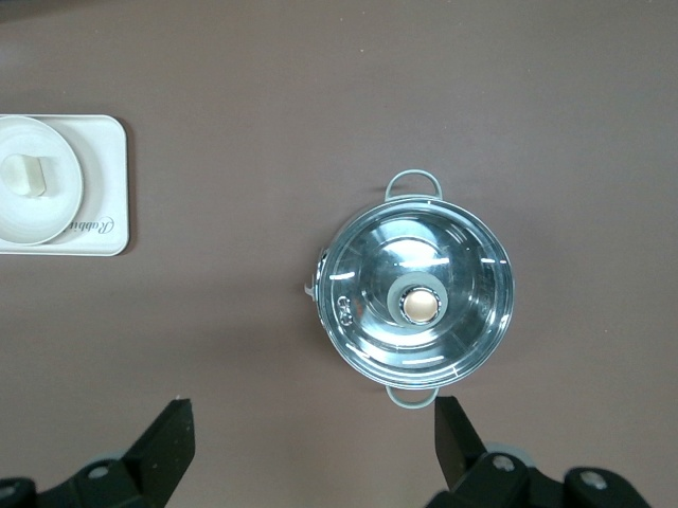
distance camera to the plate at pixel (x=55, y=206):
0.655 metres
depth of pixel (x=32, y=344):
0.685 metres
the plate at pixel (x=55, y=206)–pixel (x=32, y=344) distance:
0.239 metres
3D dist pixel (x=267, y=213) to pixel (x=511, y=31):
0.454 metres
